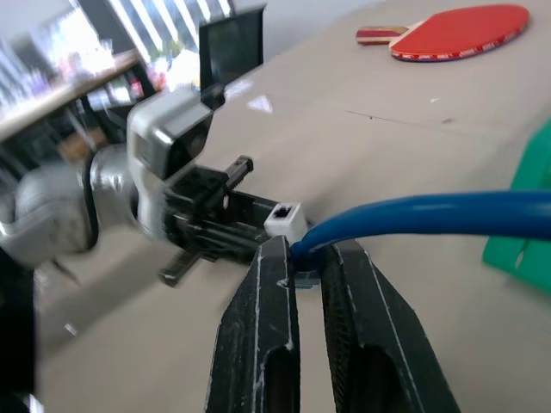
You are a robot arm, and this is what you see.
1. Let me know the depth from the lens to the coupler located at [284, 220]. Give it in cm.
20.4cm.
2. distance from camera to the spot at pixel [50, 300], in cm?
Close to 33.9cm.
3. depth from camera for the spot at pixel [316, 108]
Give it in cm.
That's 44.0cm.
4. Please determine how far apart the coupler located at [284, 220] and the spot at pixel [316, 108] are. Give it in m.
About 0.277m.
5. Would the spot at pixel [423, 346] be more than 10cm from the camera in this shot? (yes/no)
no
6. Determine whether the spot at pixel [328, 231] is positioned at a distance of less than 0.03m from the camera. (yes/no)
no
